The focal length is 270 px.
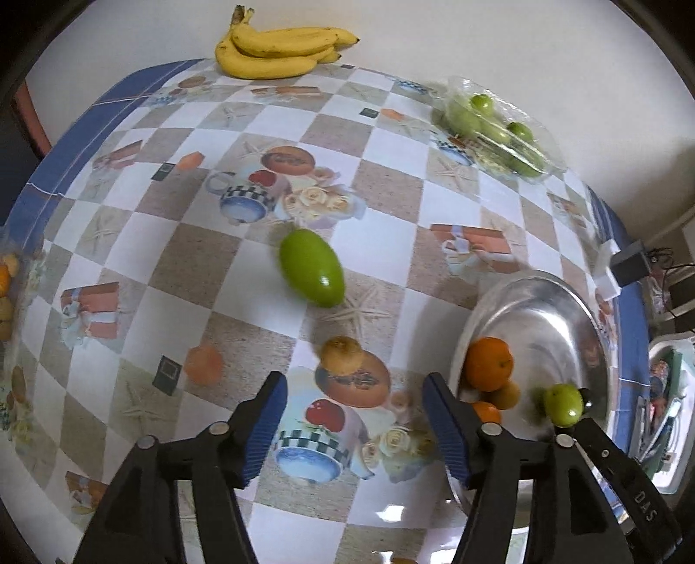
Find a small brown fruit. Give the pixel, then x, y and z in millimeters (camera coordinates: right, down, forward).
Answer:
(341, 355), at (-6, 30, 160)

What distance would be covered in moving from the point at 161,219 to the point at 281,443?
8.30 inches

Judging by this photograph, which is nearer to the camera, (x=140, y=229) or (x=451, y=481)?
(x=451, y=481)

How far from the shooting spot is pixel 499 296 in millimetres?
185

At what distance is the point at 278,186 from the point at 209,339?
0.14m

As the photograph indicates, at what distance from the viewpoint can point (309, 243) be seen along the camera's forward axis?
0.17 metres

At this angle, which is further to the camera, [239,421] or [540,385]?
[540,385]

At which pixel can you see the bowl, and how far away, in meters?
(560, 295), 0.203 meters

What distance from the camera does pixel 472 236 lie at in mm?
231

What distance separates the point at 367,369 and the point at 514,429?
0.15 metres

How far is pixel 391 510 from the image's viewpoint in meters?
0.15

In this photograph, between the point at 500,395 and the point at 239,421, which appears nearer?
the point at 239,421

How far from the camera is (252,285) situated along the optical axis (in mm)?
184

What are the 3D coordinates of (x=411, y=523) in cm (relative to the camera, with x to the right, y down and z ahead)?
(4.5, 16.6, 14.8)

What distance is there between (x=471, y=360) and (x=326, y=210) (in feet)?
0.53

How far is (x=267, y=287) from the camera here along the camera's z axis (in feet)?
0.61

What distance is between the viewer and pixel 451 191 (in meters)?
0.24

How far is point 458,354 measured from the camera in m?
0.16

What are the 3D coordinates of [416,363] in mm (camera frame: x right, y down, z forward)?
(47, 43, 188)
